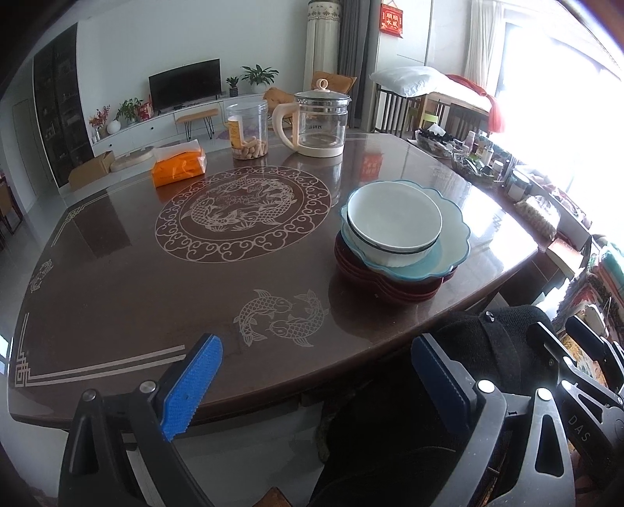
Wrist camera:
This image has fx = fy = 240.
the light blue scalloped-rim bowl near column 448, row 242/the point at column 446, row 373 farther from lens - The light blue scalloped-rim bowl near column 448, row 242
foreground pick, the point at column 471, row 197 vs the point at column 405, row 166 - The point at column 471, row 197
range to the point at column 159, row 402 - 0.058 meters
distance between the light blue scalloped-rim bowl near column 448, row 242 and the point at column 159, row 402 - 0.317 meters
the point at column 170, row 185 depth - 0.506 meters
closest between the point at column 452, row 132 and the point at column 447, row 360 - The point at column 447, row 360
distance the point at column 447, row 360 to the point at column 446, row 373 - 0.008 meters
